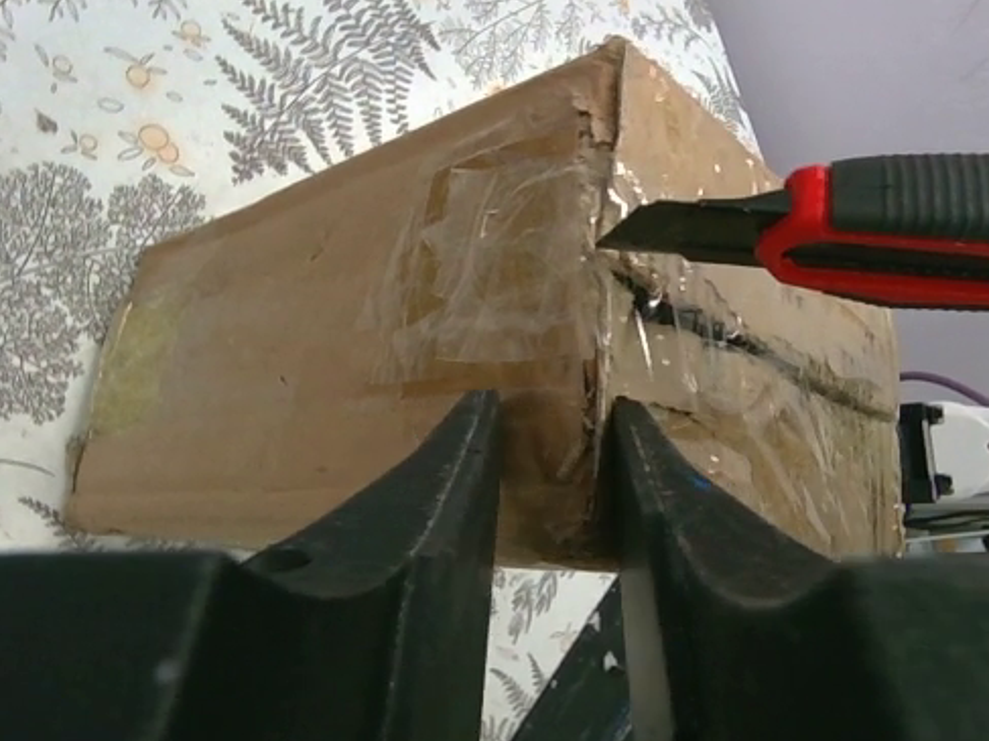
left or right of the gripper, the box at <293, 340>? Left.
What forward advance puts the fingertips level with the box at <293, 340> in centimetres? About 3.8 cm.
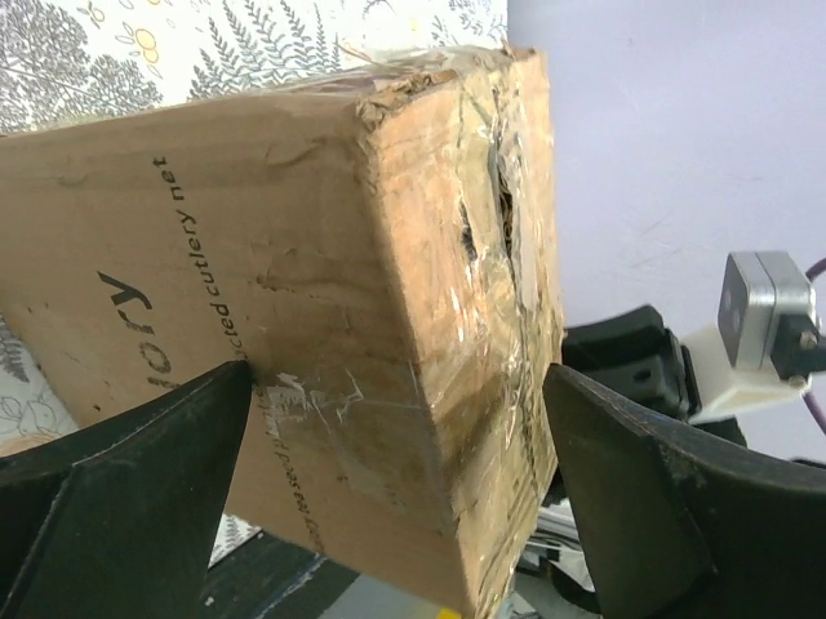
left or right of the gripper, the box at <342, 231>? Left.
